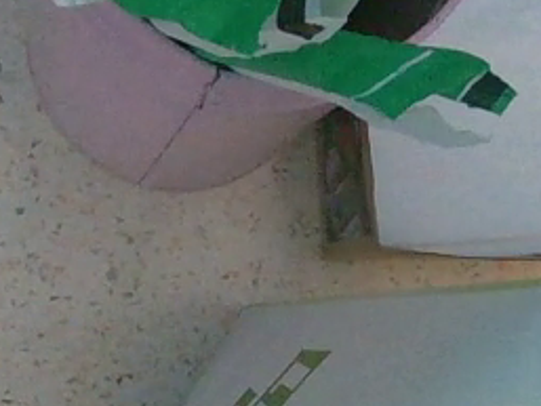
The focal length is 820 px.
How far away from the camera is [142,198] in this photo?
1.046ft

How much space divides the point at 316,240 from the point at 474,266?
0.236 feet

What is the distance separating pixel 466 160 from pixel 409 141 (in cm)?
2.6

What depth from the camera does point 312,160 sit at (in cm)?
33.9

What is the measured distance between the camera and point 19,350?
300 millimetres

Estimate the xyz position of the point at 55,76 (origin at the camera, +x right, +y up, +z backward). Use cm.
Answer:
(-6.2, 3.6, -25.4)

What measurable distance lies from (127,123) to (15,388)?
12.0 cm

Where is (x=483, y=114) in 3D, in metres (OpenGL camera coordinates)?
(0.034, 0.014, -0.131)

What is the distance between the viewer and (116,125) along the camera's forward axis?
24.4cm

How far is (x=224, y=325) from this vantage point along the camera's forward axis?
320mm

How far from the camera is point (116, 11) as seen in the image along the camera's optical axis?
6.54 inches

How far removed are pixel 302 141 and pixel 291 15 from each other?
22.2cm

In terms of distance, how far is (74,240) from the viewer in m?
0.310

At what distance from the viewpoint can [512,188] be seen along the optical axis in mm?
326

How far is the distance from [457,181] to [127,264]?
130 mm

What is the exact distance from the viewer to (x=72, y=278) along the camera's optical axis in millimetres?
308

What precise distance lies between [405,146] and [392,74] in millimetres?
198

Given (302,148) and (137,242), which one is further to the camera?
(302,148)

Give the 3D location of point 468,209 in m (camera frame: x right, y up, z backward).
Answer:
(0.078, -0.003, -0.319)
